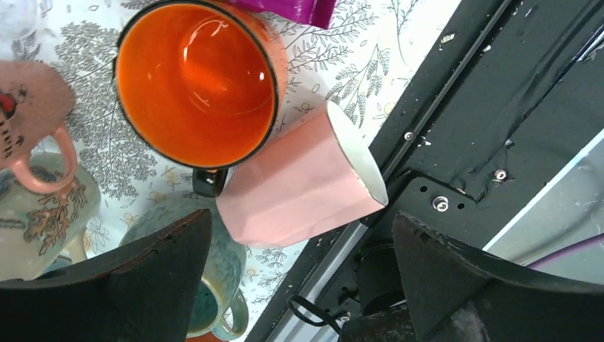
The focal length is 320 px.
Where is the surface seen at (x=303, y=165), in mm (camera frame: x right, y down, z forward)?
(1, -3, 199)

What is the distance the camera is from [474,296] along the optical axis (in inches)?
2.93

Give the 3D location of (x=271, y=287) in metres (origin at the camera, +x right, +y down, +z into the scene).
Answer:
(-0.034, 0.131, 0.357)

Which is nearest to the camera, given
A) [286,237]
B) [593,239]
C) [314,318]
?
[286,237]

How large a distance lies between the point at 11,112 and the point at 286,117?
0.583 ft

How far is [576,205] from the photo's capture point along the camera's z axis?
0.284 meters

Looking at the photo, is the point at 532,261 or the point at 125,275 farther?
the point at 532,261

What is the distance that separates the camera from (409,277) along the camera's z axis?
0.392ft

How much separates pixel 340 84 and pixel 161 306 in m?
0.198

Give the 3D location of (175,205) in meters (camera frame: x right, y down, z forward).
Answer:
(-0.113, 0.031, 0.286)

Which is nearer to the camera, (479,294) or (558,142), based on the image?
(479,294)

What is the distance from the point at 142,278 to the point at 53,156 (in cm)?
26.8

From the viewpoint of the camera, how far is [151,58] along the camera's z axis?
0.181 m

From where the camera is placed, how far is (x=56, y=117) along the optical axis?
9.34 inches

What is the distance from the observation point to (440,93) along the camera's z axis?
0.825ft

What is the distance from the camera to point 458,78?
24.3cm

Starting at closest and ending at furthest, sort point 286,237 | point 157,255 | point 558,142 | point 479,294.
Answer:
point 479,294
point 157,255
point 286,237
point 558,142

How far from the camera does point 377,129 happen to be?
0.261 metres

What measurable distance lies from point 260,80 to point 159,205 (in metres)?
0.152

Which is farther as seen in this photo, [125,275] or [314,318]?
[314,318]

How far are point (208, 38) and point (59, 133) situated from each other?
0.460ft

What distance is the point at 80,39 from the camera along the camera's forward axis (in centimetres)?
23.8

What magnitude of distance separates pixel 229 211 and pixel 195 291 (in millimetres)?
102
